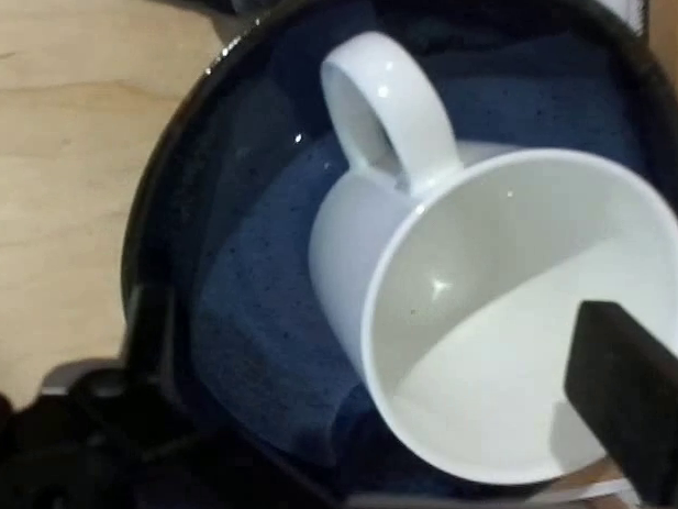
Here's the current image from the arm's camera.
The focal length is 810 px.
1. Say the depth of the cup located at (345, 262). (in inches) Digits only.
9.3
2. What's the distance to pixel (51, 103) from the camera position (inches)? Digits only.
11.1
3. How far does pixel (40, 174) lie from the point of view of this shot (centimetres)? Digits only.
28.8
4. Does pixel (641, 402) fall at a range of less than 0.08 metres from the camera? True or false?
false
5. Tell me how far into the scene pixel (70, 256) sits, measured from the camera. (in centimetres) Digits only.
29.8
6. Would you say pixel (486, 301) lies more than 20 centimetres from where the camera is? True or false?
true
